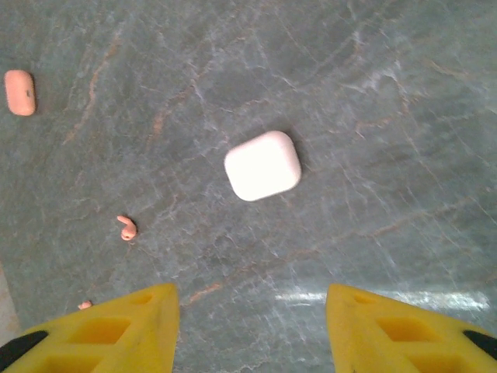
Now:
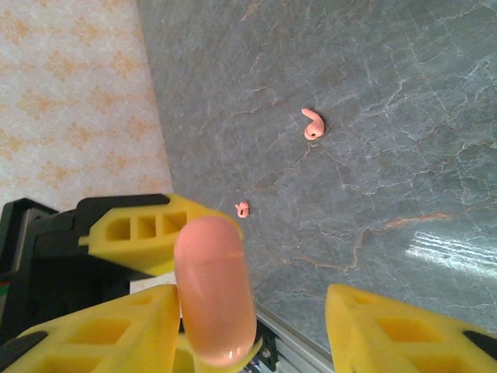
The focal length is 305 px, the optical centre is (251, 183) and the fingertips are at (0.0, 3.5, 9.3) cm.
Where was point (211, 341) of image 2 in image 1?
out of view
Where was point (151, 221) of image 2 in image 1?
out of view
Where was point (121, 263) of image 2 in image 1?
out of view
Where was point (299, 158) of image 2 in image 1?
[124, 254]
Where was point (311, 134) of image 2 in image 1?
[125, 237]
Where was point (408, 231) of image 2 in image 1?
[203, 301]
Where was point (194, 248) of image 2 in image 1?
out of view
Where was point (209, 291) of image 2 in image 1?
out of view
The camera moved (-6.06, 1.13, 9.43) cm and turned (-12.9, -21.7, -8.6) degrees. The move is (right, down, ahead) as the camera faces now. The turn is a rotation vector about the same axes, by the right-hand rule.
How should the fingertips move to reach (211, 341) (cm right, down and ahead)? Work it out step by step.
Match in image 1: out of view, so can't triangulate
Depth ≈ 8.9 cm
Right of the camera = (x - centre x) · depth / focal length = (211 - 251) · 8.9 / 305 = -1.2 cm
Down from the camera = (y - centre y) · depth / focal length = (341 - 183) · 8.9 / 305 = 4.6 cm
Offset = (right, down, depth) - fingertips = (-1.2, 4.6, 8.9) - (0.0, 3.5, 9.3) = (-1.2, 1.1, -0.4) cm
Between the fingers? yes
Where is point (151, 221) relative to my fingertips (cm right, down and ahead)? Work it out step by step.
Match in image 1: out of view, so can't triangulate
Depth ≈ 13.3 cm
Right of the camera = (x - centre x) · depth / focal length = (151 - 251) · 13.3 / 305 = -4.4 cm
Down from the camera = (y - centre y) · depth / focal length = (221 - 183) · 13.3 / 305 = 1.7 cm
Offset = (right, down, depth) - fingertips = (-4.4, 1.7, 13.3) - (0.0, 3.5, 9.3) = (-4.4, -1.8, 4.0) cm
Between the fingers? no
